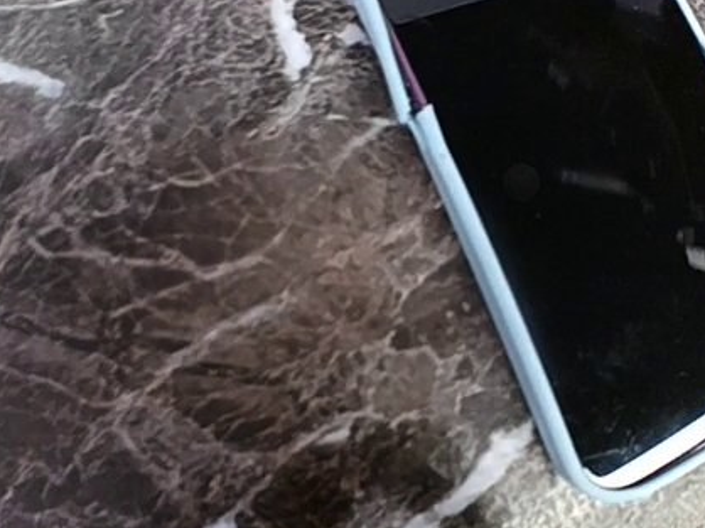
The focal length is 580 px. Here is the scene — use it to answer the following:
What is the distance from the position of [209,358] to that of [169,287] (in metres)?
0.016

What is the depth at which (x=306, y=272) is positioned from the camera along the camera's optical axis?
114 mm

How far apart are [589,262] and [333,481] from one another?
6.8 cm

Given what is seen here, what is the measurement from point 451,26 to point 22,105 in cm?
9.7

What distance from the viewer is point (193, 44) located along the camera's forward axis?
0.119 m

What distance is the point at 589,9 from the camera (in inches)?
4.52

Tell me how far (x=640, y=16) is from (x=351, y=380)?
10.6 centimetres

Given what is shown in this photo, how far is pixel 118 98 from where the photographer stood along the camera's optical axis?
0.117 m

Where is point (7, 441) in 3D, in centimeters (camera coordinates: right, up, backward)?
(-7.6, -3.7, -10.7)

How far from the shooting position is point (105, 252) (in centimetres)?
11.3

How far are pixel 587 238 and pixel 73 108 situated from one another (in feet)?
0.373

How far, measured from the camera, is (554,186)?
0.111m

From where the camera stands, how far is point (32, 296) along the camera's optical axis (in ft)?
0.364

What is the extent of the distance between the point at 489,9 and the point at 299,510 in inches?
4.37

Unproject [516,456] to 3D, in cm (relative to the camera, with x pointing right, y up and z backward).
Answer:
(3.4, -4.0, -11.2)

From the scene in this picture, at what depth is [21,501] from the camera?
0.345 ft

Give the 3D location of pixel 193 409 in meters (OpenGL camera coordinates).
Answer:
(-0.032, -0.028, -0.110)

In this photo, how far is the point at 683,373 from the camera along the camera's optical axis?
10.9 cm
